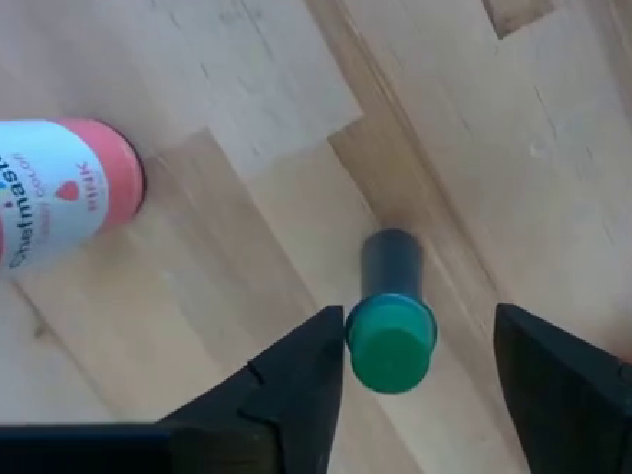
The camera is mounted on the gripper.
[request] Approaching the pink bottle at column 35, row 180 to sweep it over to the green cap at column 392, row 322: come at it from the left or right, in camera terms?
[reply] left
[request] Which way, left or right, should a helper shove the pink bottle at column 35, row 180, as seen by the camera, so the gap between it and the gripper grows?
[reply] left
